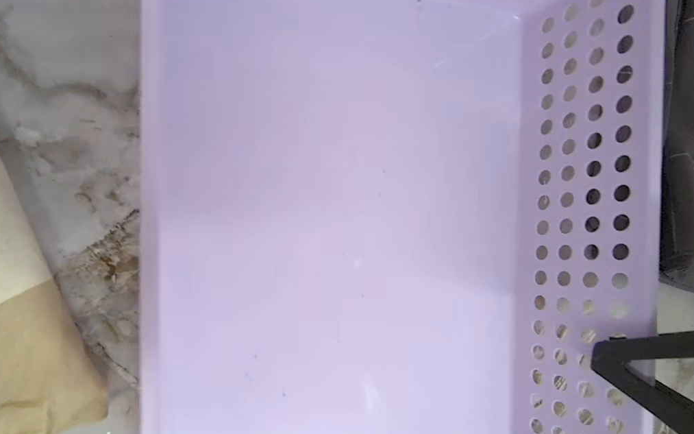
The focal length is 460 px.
I'm trying to tell which is farther from the camera, pixel <263, 245> or pixel <540, 249>.
Pixel <540, 249>
I need the actual distance from pixel <391, 375> to pixel <362, 22>, not the on-screen one. Give it in centimeters.
19.8 cm
Report the depth value at pixel <274, 77>. Give it in centimeters.
25.8 cm
How far off is pixel <405, 397> from whoever took this picture? Give it in centimeters.
28.7 cm
